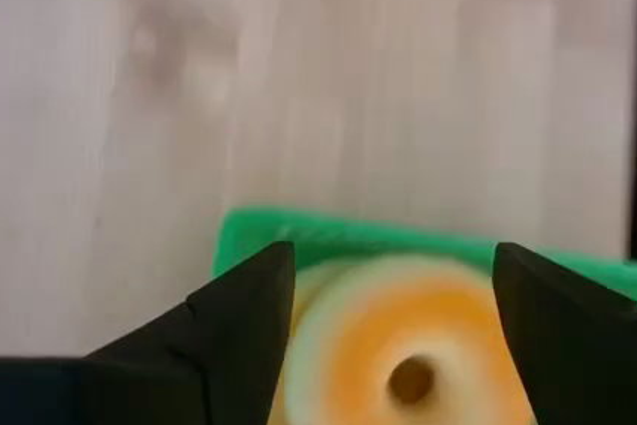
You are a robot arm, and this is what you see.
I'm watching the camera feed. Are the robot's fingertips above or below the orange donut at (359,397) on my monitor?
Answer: Above
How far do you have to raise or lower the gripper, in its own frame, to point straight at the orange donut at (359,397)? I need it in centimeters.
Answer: Down by 5.9 centimeters
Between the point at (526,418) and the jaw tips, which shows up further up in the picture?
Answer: The jaw tips
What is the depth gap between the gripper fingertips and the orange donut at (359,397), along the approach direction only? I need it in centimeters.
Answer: 2.2 centimeters
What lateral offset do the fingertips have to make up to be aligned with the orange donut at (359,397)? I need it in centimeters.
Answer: Left by 0.7 centimeters
